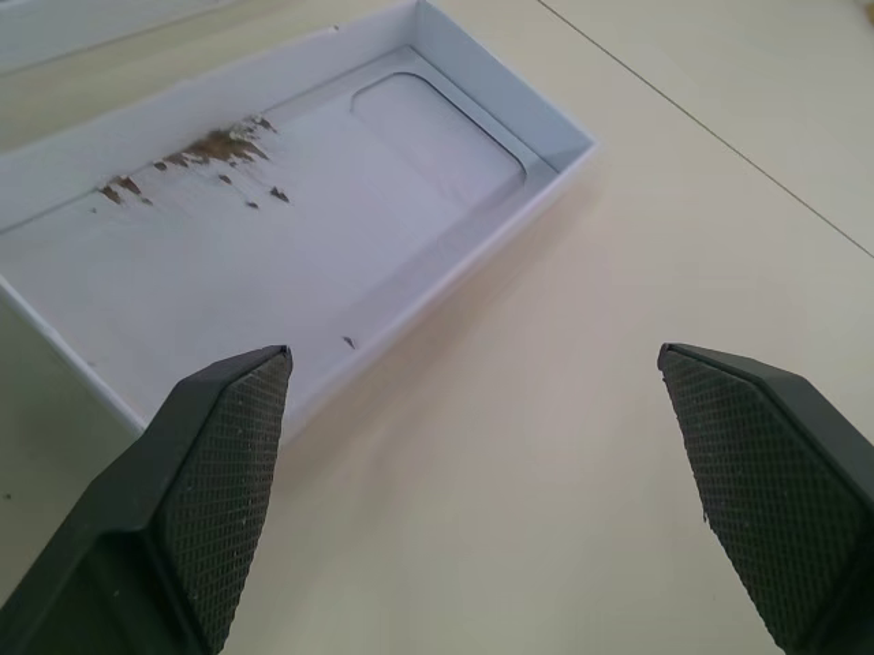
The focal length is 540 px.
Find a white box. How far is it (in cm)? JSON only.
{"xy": [411, 153], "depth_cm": 23.6}
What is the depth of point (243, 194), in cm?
19.6
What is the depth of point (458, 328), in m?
0.20
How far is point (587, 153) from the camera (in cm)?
23.6
